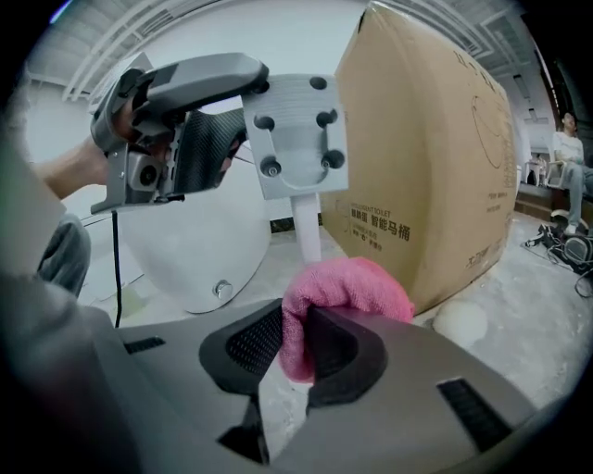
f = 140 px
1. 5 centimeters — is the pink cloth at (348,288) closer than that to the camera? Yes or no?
no
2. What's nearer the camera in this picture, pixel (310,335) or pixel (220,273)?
pixel (310,335)
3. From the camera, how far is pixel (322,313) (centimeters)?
8.3 centimeters
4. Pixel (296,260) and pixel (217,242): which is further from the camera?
pixel (296,260)
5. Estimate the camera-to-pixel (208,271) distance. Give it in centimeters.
32.5 centimeters
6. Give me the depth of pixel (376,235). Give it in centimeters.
31.3 centimeters
